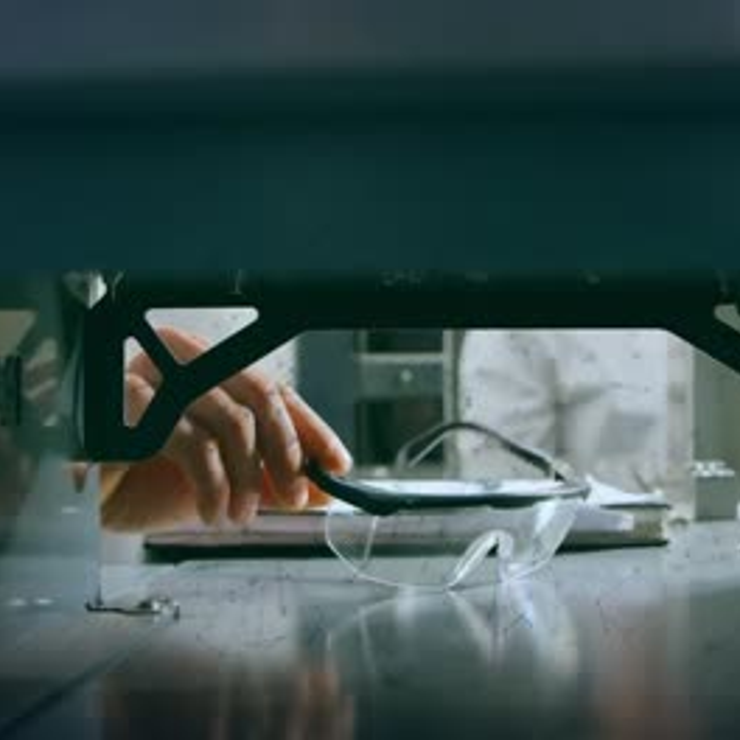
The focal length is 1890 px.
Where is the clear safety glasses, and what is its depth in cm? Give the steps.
Location: (449, 519)
Edge pixels: (326, 528), (576, 508)
Span in pixels = sqrt((576 - 326)^2 + (528 - 508)^2) = 251 px
Actual span: about 14.5 cm
Distance = focal length * actual span / span in pixels = 1890 * 14.5 / 251 = 109.2 cm
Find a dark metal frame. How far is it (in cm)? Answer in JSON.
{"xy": [514, 312], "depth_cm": 83.8}
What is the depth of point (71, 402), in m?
0.94
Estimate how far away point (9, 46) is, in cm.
58.9
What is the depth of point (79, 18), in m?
0.59
